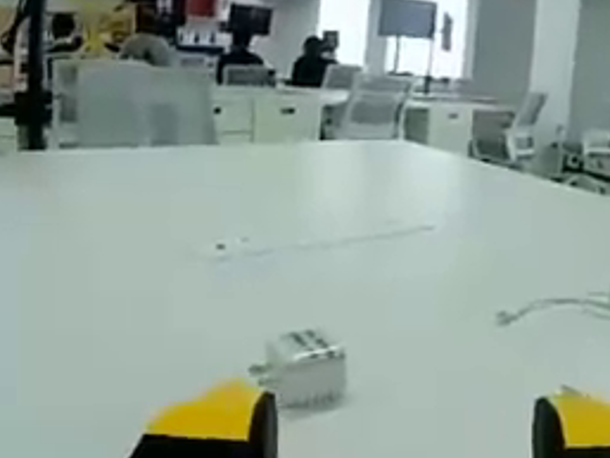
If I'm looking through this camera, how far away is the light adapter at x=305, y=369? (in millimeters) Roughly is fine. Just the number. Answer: 286
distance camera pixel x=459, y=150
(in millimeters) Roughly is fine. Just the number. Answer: 3288
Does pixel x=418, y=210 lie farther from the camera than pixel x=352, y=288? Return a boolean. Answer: true
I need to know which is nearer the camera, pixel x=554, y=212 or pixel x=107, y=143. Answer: pixel x=554, y=212
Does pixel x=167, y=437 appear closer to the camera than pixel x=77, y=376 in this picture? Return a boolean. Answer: true
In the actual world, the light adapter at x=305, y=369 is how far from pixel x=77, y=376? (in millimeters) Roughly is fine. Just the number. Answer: 152
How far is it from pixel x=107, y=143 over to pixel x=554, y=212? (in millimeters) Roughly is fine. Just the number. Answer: 1279
